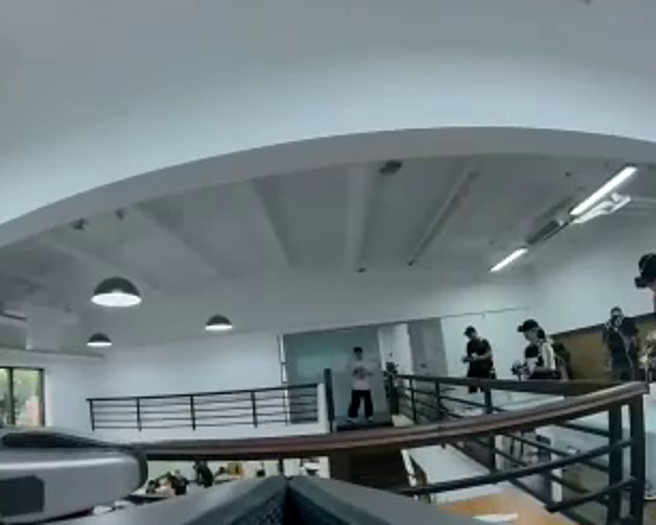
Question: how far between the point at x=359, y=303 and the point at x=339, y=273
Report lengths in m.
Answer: ~0.756 metres

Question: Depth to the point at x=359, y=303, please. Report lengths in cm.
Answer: ~661.1 centimetres

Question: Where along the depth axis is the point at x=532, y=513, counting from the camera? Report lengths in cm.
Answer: ~68.8 centimetres

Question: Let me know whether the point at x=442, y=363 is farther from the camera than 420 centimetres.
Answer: yep

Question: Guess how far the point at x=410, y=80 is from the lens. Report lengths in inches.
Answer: ~58.7 inches

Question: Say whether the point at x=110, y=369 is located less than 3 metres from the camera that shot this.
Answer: nope

